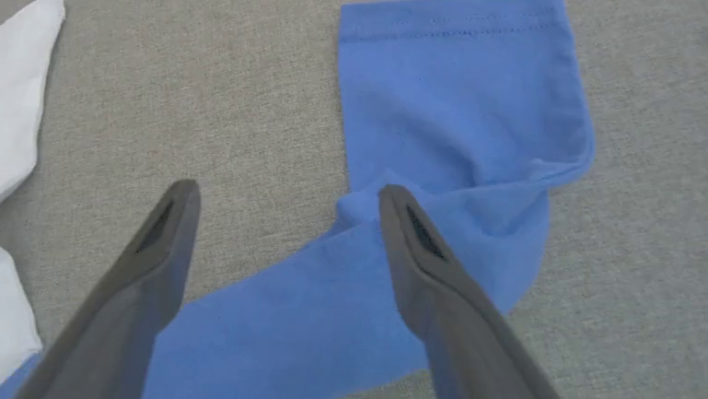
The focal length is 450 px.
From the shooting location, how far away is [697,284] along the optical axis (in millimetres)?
181

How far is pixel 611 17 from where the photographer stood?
217 mm

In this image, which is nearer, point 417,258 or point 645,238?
point 417,258

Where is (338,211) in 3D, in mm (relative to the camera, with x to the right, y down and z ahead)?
(-6, 5, 185)

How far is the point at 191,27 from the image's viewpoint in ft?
0.81

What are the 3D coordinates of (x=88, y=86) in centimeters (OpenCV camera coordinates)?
(-15.6, -6.6, 24.1)

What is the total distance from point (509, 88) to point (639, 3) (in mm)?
76

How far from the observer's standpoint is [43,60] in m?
0.25

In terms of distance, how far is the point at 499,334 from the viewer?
0.255ft

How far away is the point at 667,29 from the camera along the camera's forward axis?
0.21m

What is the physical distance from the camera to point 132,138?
0.22 m

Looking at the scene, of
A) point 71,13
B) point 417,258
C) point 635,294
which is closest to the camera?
point 417,258

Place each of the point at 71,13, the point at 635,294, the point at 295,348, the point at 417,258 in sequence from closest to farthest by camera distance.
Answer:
the point at 417,258 → the point at 295,348 → the point at 635,294 → the point at 71,13

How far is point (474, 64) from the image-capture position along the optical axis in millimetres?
211

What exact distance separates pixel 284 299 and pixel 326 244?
25mm

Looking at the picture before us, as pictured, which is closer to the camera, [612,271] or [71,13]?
[612,271]

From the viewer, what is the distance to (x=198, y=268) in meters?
0.20

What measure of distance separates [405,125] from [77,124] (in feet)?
0.59

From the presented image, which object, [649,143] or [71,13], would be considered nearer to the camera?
[649,143]

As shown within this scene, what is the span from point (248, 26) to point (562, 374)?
0.693 feet

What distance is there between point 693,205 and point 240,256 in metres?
0.17

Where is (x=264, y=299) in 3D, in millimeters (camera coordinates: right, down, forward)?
(-33, 36, 167)

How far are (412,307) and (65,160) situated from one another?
0.715 feet
